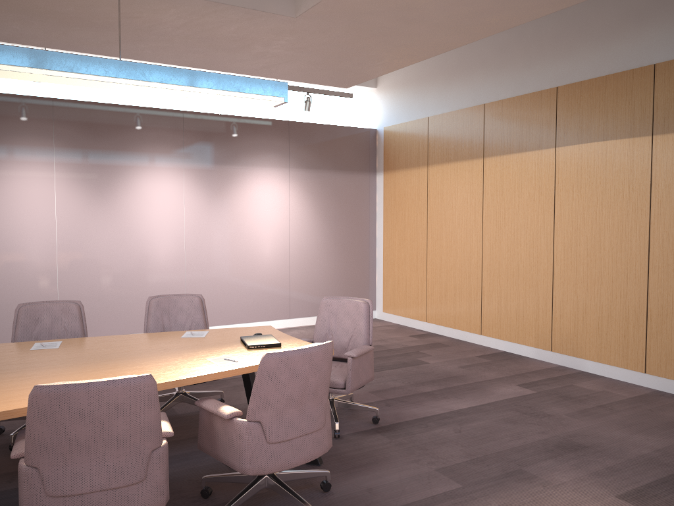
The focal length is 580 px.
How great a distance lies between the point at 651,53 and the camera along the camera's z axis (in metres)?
5.45

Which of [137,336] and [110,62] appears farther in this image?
[137,336]

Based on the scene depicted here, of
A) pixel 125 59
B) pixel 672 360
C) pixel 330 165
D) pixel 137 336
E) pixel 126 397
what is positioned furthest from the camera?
pixel 330 165

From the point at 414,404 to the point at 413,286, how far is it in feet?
12.1

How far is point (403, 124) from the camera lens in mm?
8708

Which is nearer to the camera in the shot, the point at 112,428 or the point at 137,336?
the point at 112,428

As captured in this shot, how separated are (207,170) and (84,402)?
233 inches

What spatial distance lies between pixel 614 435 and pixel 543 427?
497 mm

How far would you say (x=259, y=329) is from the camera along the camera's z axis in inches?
177

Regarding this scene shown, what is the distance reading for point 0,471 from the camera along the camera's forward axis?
3.71 metres

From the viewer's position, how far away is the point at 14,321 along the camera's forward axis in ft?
14.7

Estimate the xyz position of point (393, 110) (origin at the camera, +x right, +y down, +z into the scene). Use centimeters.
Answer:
(86, -218, 892)

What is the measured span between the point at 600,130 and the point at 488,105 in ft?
5.38

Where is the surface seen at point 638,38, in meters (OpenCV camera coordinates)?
(2.87, -2.04, 5.56)

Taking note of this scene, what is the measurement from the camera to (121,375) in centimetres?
319

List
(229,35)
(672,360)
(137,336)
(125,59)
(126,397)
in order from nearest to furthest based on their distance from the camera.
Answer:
(126,397), (137,336), (229,35), (672,360), (125,59)

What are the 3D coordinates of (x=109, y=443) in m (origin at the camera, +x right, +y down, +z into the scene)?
(-0.94, 0.79, 2.42)

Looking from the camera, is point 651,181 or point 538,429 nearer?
point 538,429

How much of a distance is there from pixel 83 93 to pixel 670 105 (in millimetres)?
6620

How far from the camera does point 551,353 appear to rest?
6521mm

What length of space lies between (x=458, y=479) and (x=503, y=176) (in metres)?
4.34

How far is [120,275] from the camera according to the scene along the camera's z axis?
7.42 m

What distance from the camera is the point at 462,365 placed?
253 inches
